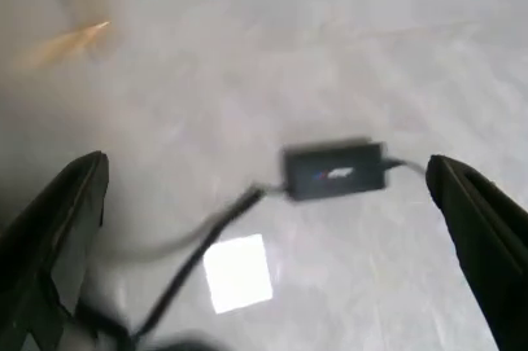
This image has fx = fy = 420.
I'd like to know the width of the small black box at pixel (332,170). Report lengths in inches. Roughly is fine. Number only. 4
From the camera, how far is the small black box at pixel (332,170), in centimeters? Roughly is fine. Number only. 86
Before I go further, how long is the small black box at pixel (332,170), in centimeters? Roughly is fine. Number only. 21
